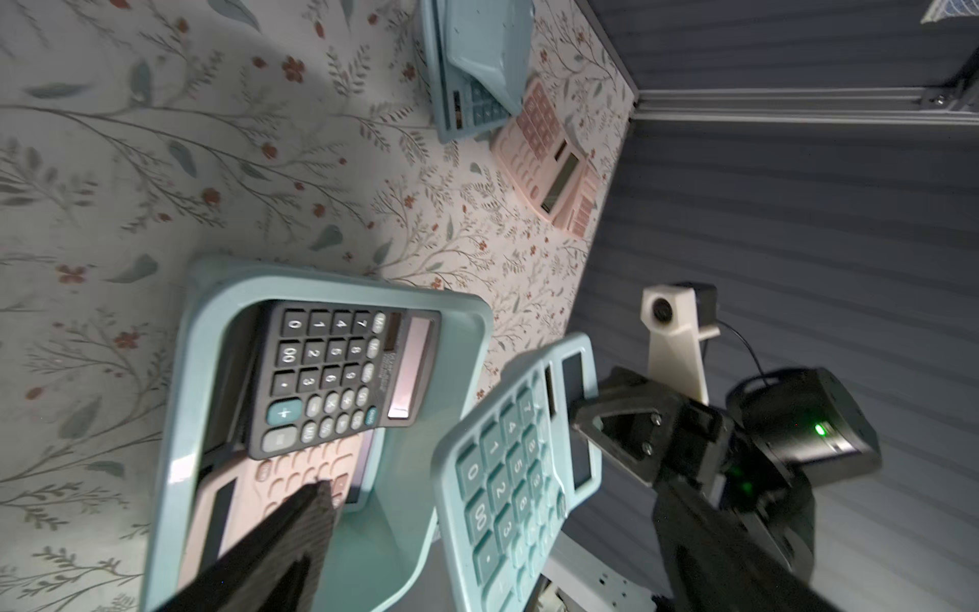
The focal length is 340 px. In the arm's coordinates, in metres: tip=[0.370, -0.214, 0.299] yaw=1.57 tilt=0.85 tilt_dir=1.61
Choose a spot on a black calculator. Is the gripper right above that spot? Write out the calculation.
Black calculator: at (344, 362)
Where the gripper would land: (212, 267)
Error right in the image ≈ 0.049 m
Error up in the image ≈ -0.068 m
Image right, in the arm's axes = (cos(yaw), sin(yaw)) = (cos(1.57), sin(1.57)) = (0.001, 1.000)
Image up, in the arm's axes = (-sin(yaw), cos(yaw)) = (-1.000, 0.001)
Move = error right × image right + error up × image up = 0.049 × (0.001, 1.000) + (-0.068) × (-1.000, 0.001) = (0.068, 0.049) m
New position = tip + move = (0.370, -0.214) + (0.068, 0.049) = (0.438, -0.165) m
Distance to move = √(0.068² + 0.049²) = 0.084 m
Lined up (within 0.02 m)? 0.084 ≥ 0.02, so no
